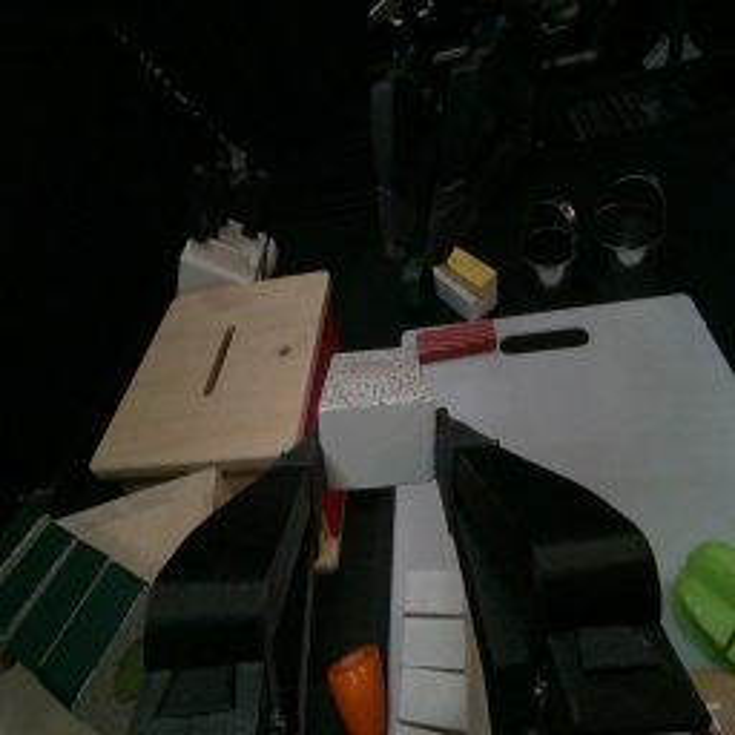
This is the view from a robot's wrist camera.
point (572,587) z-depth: 71 millimeters
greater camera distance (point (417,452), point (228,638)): point (417,452)
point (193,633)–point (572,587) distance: 60 millimeters
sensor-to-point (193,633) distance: 69 millimeters
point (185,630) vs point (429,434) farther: point (429,434)
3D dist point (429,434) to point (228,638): 74 millimeters
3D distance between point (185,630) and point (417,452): 76 millimeters
